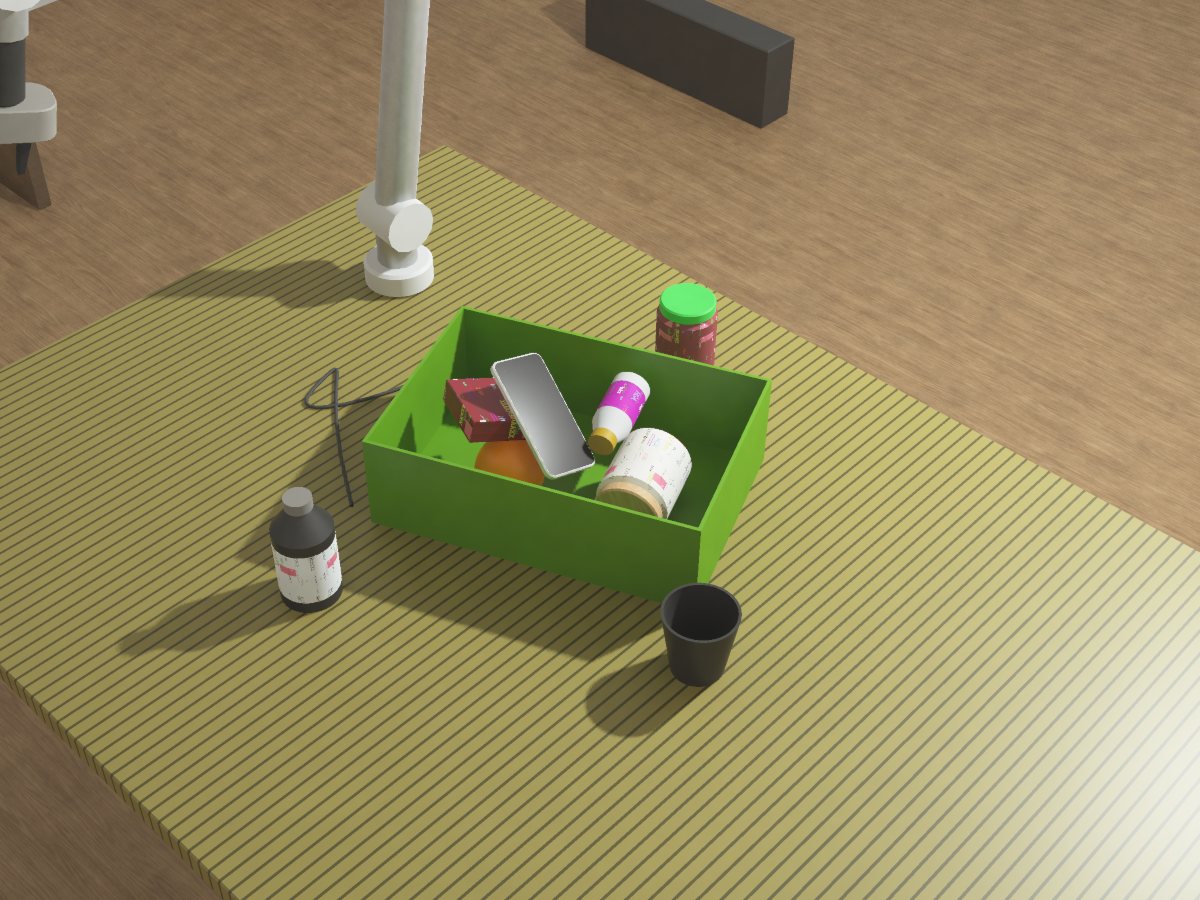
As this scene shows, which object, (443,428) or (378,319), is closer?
(443,428)

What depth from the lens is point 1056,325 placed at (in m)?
3.535

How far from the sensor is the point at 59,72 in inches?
170.62

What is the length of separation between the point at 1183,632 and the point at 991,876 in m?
0.393

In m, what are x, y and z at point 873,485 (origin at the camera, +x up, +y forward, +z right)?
(-0.041, 1.851, 0.314)

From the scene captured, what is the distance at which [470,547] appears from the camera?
1765mm

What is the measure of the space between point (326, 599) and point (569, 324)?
21.90 inches

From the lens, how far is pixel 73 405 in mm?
1943

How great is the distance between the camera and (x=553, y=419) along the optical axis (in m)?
1.776

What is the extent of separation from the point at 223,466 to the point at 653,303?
60.1 cm

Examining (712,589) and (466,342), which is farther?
(466,342)

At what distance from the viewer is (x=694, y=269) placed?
368.0 centimetres

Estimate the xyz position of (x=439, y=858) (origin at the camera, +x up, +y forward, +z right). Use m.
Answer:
(-0.373, 1.470, -0.147)

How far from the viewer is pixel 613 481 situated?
68.49 inches

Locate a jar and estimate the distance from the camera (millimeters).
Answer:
[646, 473], 1738 millimeters

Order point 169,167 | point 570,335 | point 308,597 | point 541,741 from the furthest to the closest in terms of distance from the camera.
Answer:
point 169,167 > point 570,335 > point 308,597 > point 541,741

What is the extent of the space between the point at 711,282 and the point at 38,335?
1479mm

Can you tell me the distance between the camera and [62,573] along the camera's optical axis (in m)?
1.734
